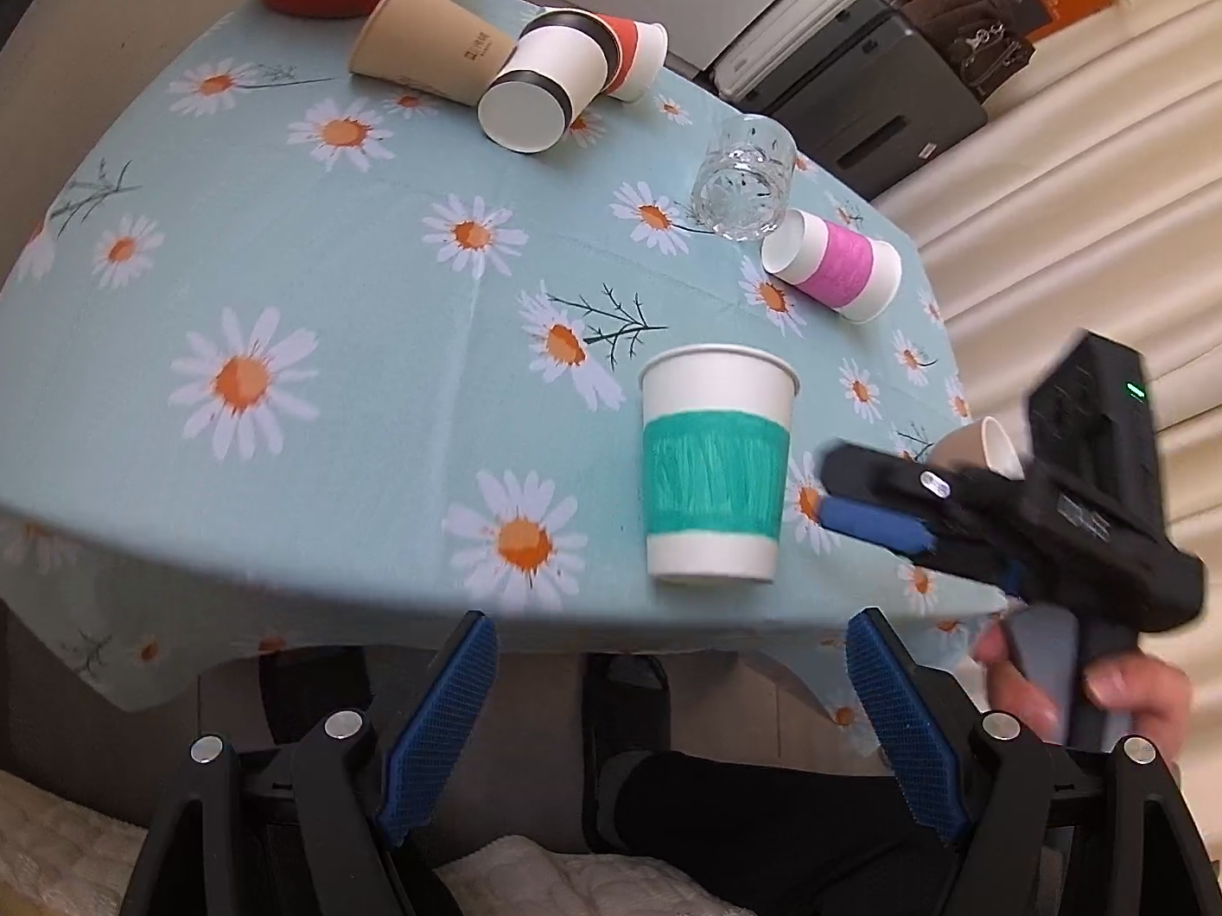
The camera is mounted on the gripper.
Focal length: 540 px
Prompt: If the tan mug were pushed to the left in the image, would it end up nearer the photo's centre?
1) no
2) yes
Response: 2

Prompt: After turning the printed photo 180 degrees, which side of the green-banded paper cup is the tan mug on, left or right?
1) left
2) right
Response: 1

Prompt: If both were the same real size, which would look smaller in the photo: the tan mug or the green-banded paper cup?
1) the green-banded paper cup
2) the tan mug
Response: 2

